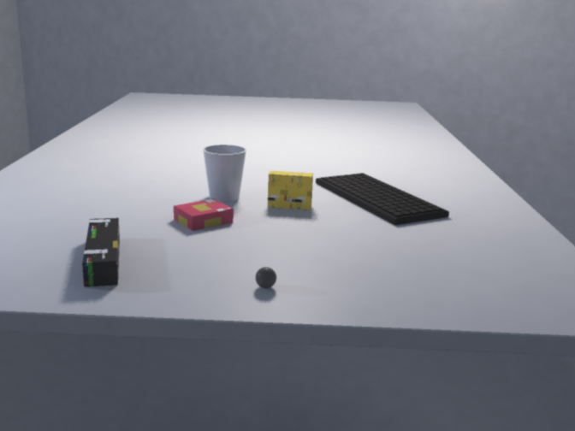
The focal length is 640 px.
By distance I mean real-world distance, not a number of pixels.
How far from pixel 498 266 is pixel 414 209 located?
24.6 cm

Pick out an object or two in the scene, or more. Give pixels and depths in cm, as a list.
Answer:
- box (102, 253): 94.0 cm
- ball (265, 277): 92.1 cm

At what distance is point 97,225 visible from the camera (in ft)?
3.448

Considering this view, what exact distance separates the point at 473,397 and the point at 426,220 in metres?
1.159

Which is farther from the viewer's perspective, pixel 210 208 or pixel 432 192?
pixel 432 192

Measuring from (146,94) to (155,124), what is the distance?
62.5cm

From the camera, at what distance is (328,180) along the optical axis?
143.1 cm

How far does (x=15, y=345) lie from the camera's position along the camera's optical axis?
7.731 feet

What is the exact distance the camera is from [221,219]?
1.180 metres

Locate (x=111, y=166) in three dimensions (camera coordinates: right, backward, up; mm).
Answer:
(-424, -1545, 119)

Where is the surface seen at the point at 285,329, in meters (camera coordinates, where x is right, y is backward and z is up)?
(-0.003, -0.843, -0.150)

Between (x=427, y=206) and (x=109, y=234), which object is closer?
(x=109, y=234)

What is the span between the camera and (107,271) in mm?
918

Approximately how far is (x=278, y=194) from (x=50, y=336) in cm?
153.4

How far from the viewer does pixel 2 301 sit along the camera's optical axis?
0.867 meters

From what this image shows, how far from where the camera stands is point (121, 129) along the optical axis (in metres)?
1.949

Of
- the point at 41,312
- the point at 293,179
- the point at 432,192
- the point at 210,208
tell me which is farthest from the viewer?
the point at 432,192

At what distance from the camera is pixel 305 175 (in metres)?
1.267
